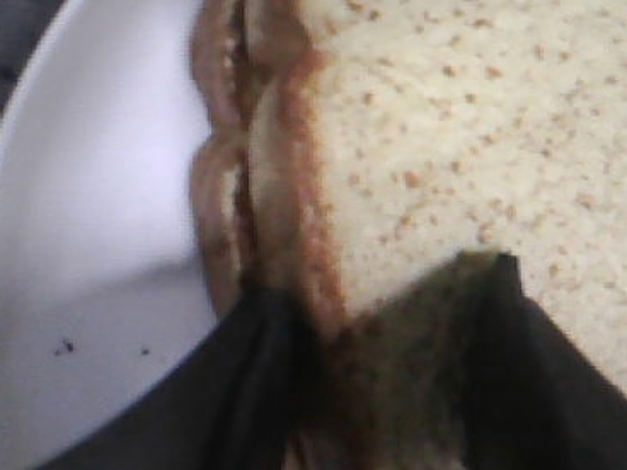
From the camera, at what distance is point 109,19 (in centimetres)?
12.6

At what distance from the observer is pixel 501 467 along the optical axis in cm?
10.4

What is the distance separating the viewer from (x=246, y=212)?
131 millimetres

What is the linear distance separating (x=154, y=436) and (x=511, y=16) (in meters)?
0.085

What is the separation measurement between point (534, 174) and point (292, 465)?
0.193ft

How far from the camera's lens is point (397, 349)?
12.0 centimetres

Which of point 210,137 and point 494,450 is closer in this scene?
point 494,450

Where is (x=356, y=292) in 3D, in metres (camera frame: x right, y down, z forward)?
(0.006, 0.008, 0.119)

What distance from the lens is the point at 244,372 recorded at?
0.099 meters

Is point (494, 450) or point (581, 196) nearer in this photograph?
point (494, 450)

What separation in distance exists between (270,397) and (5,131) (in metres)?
0.050

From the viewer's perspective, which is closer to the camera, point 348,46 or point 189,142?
point 348,46

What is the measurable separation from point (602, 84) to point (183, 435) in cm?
9.1

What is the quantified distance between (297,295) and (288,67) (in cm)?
3.3

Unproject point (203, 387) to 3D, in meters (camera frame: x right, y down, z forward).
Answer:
(-0.012, 0.016, 0.094)

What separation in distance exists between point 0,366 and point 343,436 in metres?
0.047

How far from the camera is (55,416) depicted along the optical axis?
12.9 centimetres

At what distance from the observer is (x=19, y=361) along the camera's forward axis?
12.3 centimetres

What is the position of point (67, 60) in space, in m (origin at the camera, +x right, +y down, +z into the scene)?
(-0.035, -0.025, 0.122)

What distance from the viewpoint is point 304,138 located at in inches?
4.63

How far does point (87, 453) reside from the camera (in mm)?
80
